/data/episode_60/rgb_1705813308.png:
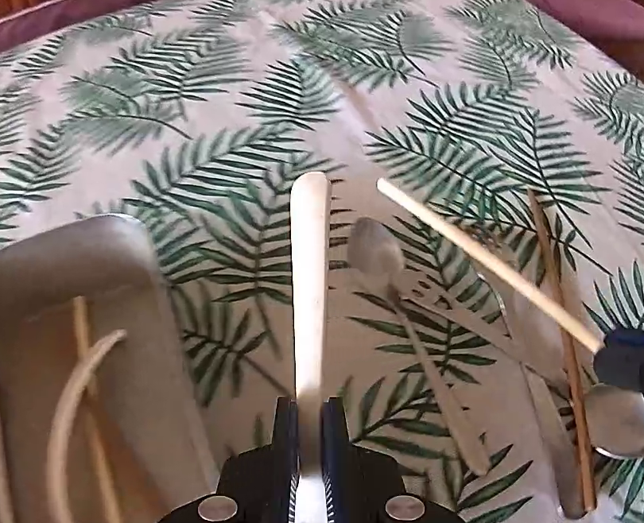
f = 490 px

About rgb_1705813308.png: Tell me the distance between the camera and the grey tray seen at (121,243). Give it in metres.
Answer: 0.221 m
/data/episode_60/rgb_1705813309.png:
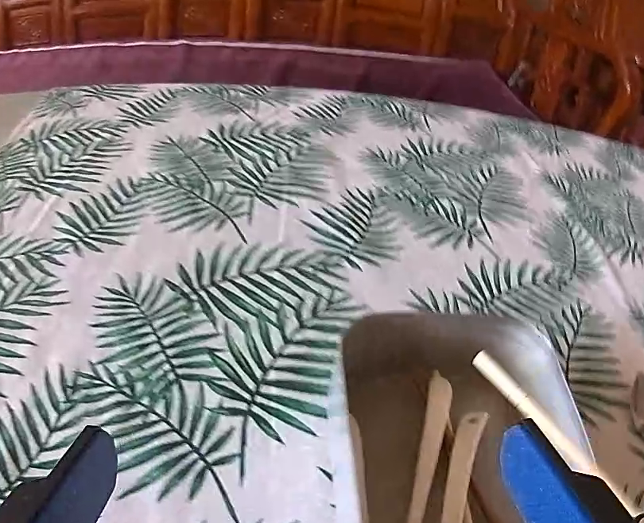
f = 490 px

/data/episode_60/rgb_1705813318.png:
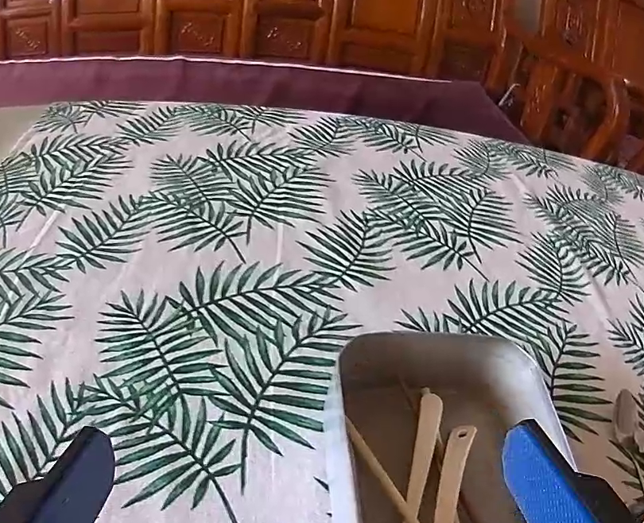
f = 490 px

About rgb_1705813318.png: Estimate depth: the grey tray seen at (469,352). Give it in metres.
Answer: 0.281 m
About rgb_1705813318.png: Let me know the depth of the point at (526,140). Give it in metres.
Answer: 0.989 m
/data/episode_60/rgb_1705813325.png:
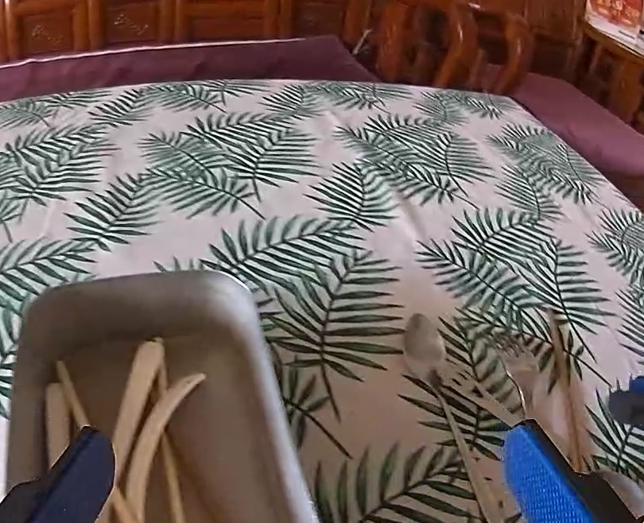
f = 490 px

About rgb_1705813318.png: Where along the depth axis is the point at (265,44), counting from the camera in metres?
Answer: 1.157 m
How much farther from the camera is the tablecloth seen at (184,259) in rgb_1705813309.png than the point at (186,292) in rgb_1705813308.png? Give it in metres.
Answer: 0.090 m
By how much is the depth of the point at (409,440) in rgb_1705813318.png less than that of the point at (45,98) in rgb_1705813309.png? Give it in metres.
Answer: 0.263 m
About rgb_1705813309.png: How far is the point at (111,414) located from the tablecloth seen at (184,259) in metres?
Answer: 0.133 m
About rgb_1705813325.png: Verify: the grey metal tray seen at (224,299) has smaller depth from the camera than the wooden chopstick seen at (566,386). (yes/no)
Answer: yes
